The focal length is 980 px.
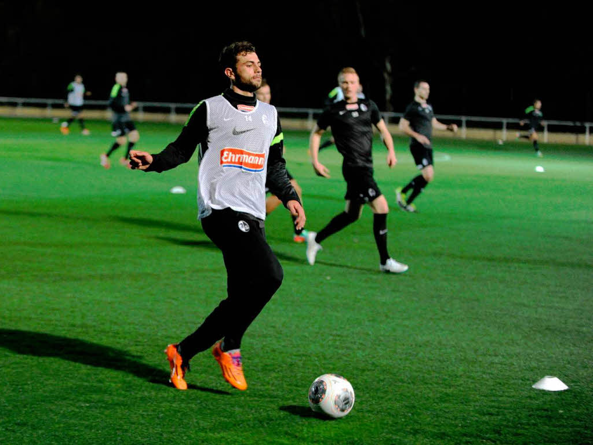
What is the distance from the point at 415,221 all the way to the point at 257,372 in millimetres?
8769

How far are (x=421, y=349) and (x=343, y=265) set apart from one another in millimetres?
3732

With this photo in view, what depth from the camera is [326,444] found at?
4949 mm

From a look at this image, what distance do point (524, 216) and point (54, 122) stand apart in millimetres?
35744

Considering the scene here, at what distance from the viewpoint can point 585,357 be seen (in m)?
6.85

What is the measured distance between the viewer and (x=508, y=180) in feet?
73.3

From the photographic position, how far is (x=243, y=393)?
5801 mm

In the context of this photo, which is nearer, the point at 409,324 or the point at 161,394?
the point at 161,394

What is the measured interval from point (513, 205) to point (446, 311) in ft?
31.0

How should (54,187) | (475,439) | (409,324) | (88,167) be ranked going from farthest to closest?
1. (88,167)
2. (54,187)
3. (409,324)
4. (475,439)

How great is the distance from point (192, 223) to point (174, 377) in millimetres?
8106

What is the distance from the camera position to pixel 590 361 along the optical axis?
6.73 m

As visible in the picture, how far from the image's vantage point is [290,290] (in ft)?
29.8

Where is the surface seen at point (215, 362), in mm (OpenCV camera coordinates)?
(-541, 936, 6551)

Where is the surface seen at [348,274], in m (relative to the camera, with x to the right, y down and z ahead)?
(0.54, 0.53, 10.09)

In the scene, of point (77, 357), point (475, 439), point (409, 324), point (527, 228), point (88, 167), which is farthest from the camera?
point (88, 167)

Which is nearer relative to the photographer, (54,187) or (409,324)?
(409,324)

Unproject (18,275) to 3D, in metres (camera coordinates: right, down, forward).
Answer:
(-2.68, 0.51, 9.47)

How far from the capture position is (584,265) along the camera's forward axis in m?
10.8

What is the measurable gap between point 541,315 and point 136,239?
5.62 metres

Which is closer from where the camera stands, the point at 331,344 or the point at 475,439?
the point at 475,439

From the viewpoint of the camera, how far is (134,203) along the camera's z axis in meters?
16.1

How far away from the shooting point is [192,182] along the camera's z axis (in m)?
20.2
